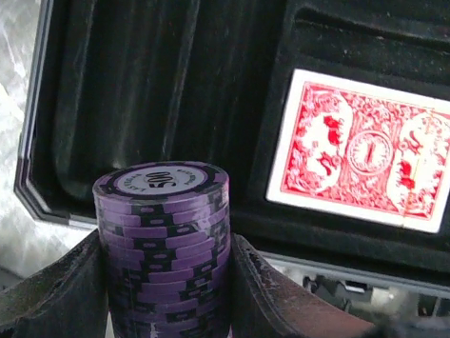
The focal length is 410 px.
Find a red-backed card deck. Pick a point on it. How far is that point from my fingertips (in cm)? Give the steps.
Where the fingertips would meet: pixel (173, 241), depth ≈ 14.9 cm
Red-backed card deck: pixel (371, 138), depth ≈ 20.0 cm
Ahead = object depth - fingertip depth = 20.0 - 14.9 = 5.1 cm
Right of the fingertips ≈ 9.5 cm
Down from the fingertips ≈ -4.4 cm
Total distance = √(ahead² + right² + down²) = √(5.1² + 9.5² + (-4.4)²) = 11.6 cm
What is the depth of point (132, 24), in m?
0.20
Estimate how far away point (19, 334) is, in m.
0.07
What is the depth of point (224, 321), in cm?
12.5
